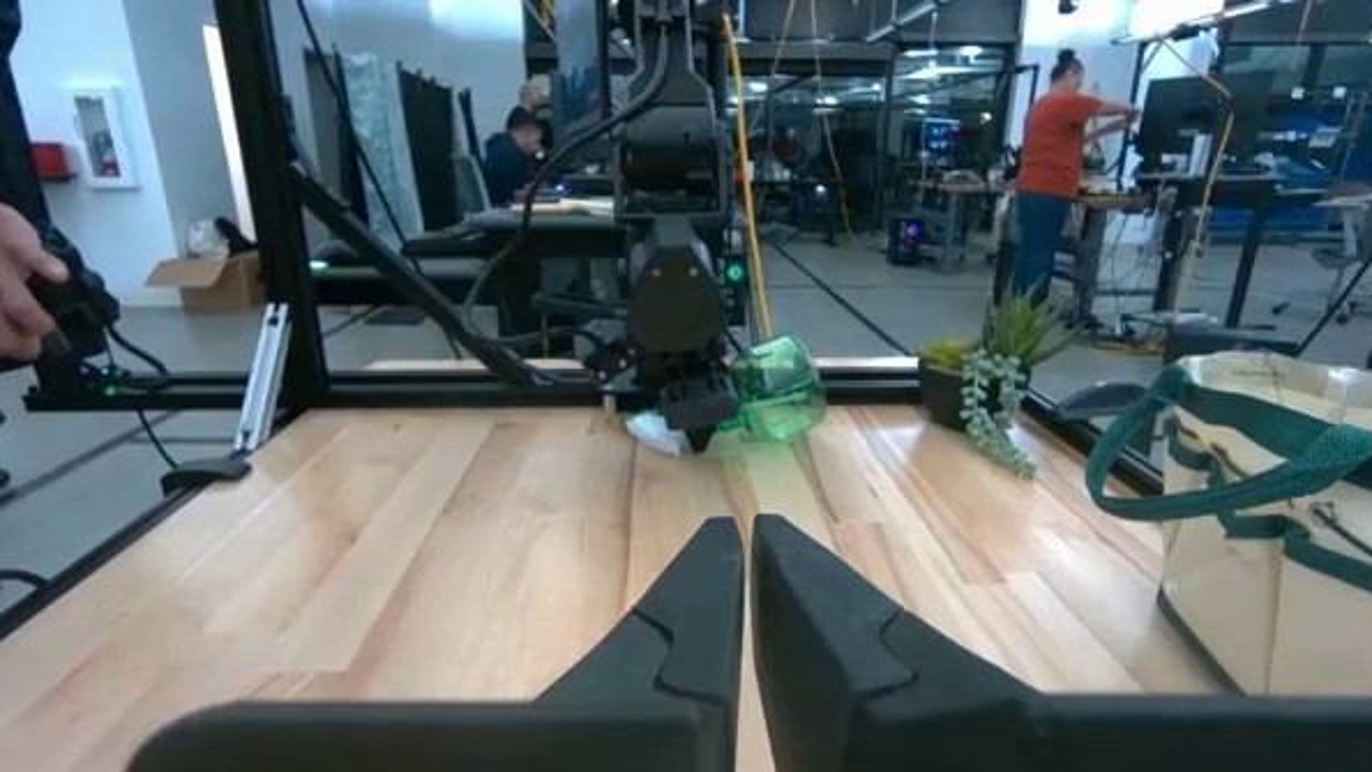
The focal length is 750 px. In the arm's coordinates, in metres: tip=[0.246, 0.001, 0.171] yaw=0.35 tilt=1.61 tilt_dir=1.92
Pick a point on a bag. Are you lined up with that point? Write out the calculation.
Bag: pixel (1285, 508)
Spot straight below the gripper: below the picture
Error right in the picture: about 0.232 m
Error up in the picture: about 0.170 m
Picture right, in the arm's axes = (cos(yaw), sin(yaw)) = (cos(0.35), sin(0.35)) = (0.939, 0.343)
Picture up, in the arm's axes = (-sin(yaw), cos(yaw)) = (-0.343, 0.939)
Move = error right * picture right + error up * picture up = 0.232 * (0.939, 0.343) + 0.170 * (-0.343, 0.939) = (0.160, 0.239) m
Goal = tip + move = (0.246, 0.001) + (0.160, 0.239) = (0.406, 0.240) m
Length of the move = sqrt(0.160^2 + 0.239^2) = 0.288 m
Lined up (within 0.02 m)? 0.288 >= 0.02, so no
